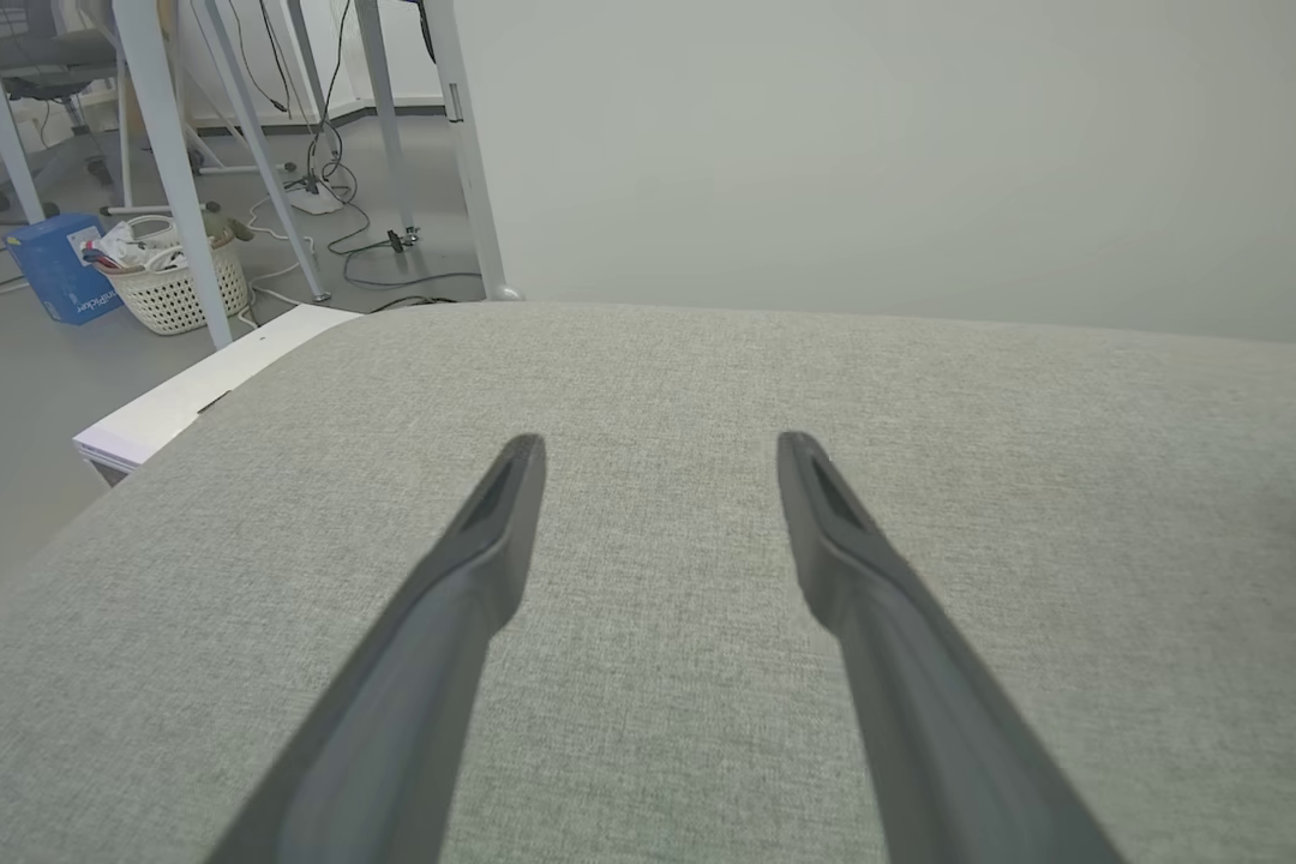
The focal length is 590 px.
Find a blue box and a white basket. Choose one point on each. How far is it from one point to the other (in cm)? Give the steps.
Blue box: at (75, 292), depth ≈ 116.7 cm
White basket: at (160, 298), depth ≈ 109.1 cm
Difference across the image ≈ 25.7 cm
Depth difference = 116.7 - 109.1 = 7.6 cm
Distance = sqrt(difference across the image^2 + depth difference^2) = sqrt(25.7^2 + 7.6^2) = 26.8 cm
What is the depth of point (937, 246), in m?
0.53
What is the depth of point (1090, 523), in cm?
20.5
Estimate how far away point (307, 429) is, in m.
0.29
